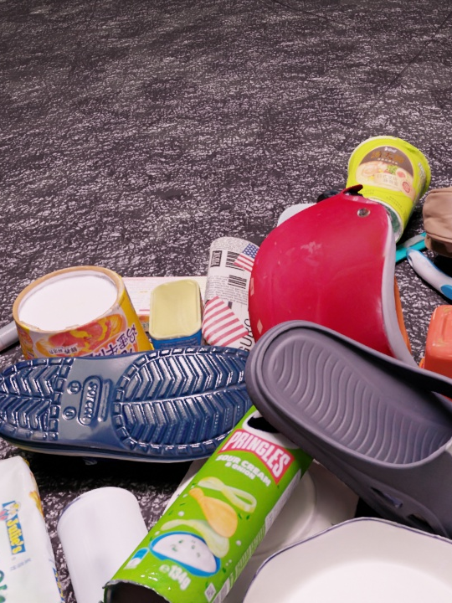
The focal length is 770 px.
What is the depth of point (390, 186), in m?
0.92
